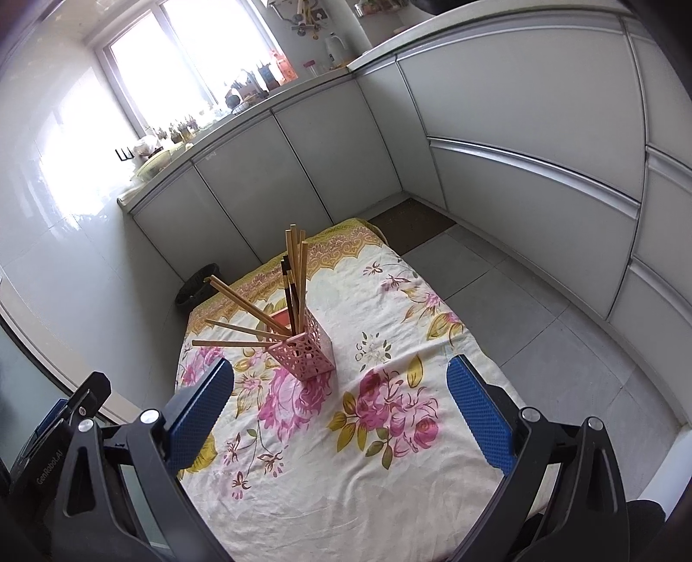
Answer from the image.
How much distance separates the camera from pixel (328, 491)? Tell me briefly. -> Estimated at 26.8 cm.
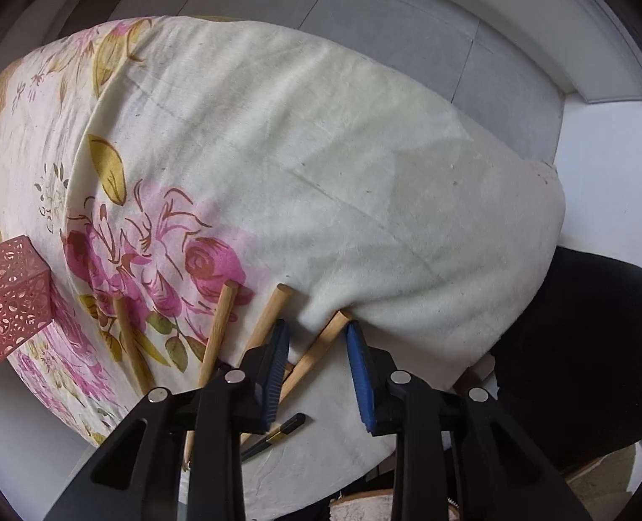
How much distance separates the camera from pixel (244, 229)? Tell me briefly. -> Estimated at 11.1 cm.
